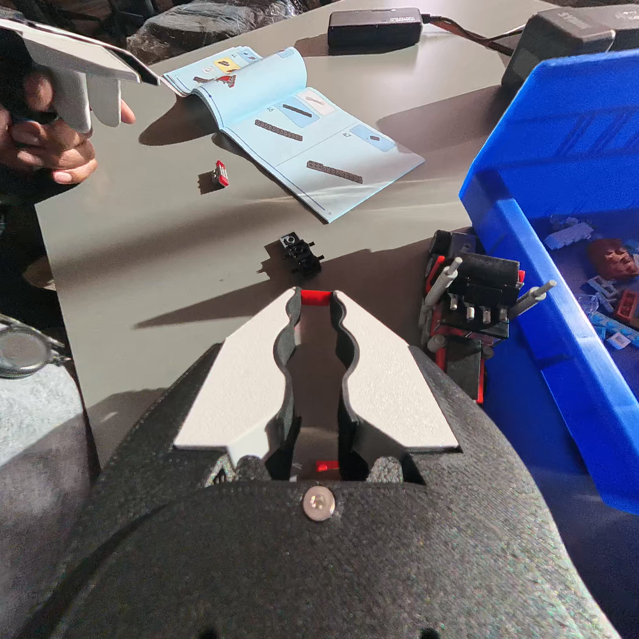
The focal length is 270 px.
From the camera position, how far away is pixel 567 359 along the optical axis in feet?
0.425

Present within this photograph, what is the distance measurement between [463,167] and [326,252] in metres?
0.165

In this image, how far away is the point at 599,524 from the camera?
0.135 m

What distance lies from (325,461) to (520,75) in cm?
43.0

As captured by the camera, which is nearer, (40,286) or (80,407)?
(80,407)

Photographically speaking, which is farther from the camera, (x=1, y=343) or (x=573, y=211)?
(x=573, y=211)

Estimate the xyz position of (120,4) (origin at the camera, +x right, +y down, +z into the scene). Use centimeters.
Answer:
(-174.7, -277.5, 235.9)

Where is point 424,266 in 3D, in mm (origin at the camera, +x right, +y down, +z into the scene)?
(83, -42, 212)

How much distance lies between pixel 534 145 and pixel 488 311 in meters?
0.129

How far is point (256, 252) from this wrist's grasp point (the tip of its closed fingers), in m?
0.100

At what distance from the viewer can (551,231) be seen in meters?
0.217

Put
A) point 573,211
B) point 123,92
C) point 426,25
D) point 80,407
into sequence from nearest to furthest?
point 80,407
point 573,211
point 123,92
point 426,25

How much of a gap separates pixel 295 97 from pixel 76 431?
390mm

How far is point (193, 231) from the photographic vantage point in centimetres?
24.2

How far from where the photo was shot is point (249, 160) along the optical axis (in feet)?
0.928

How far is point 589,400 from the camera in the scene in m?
0.121

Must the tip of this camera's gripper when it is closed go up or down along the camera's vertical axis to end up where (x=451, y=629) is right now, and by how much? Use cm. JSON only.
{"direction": "down", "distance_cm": 5.9}

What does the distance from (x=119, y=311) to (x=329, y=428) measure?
0.183 m

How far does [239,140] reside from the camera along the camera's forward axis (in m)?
0.291

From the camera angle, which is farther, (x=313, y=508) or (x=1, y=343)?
(x=1, y=343)

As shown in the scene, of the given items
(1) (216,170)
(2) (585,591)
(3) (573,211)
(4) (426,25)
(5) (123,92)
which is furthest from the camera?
(4) (426,25)

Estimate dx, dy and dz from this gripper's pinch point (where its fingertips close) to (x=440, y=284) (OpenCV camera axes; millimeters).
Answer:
(64, -3, -14)

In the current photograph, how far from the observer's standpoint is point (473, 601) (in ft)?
0.132

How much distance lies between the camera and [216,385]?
79mm

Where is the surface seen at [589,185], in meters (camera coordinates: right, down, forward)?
(0.204, -0.101, 0.202)

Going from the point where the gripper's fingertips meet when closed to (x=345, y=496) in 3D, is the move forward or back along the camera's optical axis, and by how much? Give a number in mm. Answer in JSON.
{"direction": "back", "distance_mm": 101}

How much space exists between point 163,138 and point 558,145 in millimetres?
374
